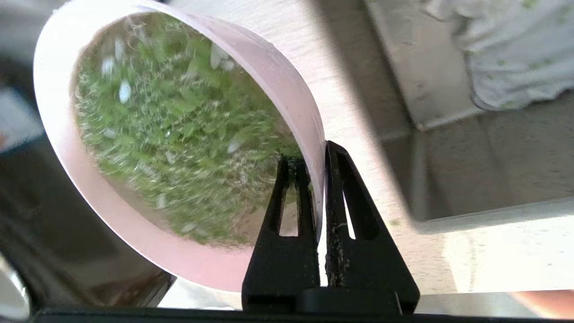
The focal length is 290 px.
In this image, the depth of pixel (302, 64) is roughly 28.2 cm.
